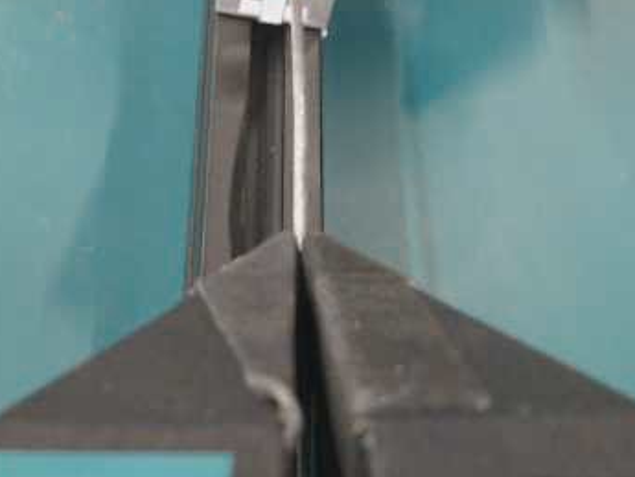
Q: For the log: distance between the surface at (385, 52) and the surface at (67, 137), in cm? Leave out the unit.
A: 7.8
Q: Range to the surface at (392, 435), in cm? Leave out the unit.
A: 9.3
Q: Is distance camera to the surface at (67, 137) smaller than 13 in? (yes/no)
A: yes
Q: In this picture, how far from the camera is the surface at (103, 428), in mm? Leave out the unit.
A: 90
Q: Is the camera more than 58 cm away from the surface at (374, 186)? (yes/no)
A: no
